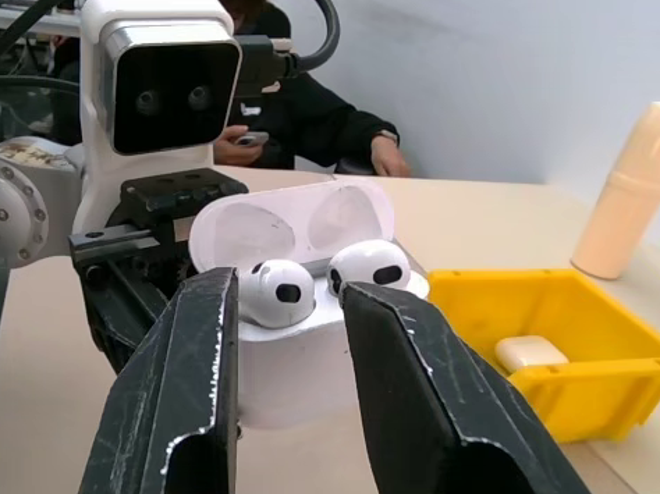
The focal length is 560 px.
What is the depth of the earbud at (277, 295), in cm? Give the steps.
Physical size ≈ 1.5 cm
Edges: (277, 259), (277, 327)
Size in the image = 327 - 259 = 68 px
Depth = focal length * physical size / size in the image = 560 * 1.5 / 68 = 12.4 cm
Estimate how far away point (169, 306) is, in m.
0.079
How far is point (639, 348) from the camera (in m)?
0.373
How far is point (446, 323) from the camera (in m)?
0.076
